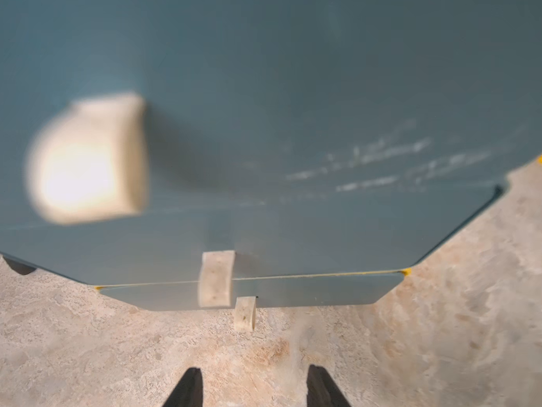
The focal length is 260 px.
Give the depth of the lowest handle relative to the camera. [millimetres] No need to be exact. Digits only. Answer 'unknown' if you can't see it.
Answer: 169
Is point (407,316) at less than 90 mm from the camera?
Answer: nope
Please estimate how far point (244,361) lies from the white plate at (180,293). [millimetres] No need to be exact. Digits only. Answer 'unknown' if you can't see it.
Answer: unknown
